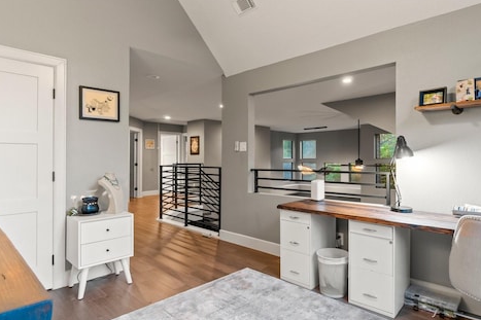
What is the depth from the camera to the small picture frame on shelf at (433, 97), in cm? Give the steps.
Opposite edges: (418, 98), (447, 94)
True size across the view: about 23.5 cm
Size in the image = sqrt((447 - 418)^2 + (98 - 94)^2) = 29 px
Focal length: about 300 px
Depth = focal length * true size / size in the image = 300 * 23.5 / 29 = 243.1 cm
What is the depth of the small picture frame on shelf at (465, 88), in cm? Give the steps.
Opposite edges: (465, 79), (465, 101)
True size across the view: about 16.9 cm
Size in the image = 101 - 79 = 22 px
Depth = focal length * true size / size in the image = 300 * 16.9 / 22 = 230.5 cm
